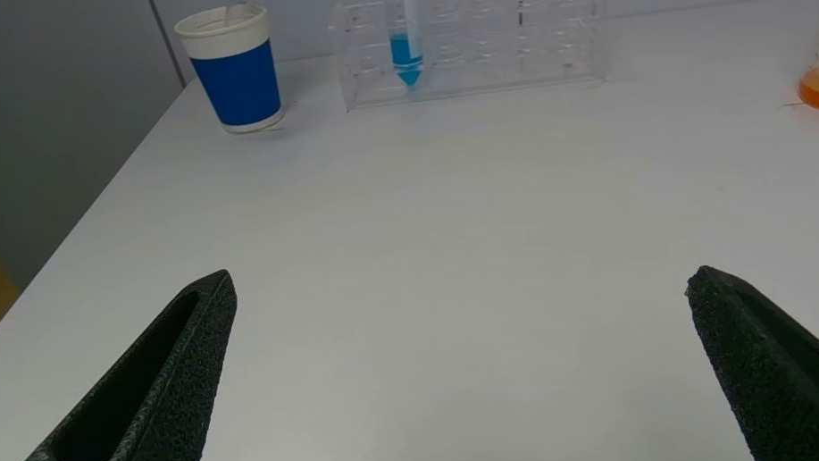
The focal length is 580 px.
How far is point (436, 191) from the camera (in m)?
0.401
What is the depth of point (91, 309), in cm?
35.4
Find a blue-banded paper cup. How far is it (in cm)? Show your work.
Pixel: (234, 70)
Edge pixels: (195, 75), (274, 62)
Span in the image = √((274 − 195)² + (75 − 62)²) = 80 px
Actual span ≈ 6.6 cm
Depth = focal length × actual span / span in the image = 580 × 6.6 / 80 = 47.9 cm
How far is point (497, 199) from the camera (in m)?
0.383
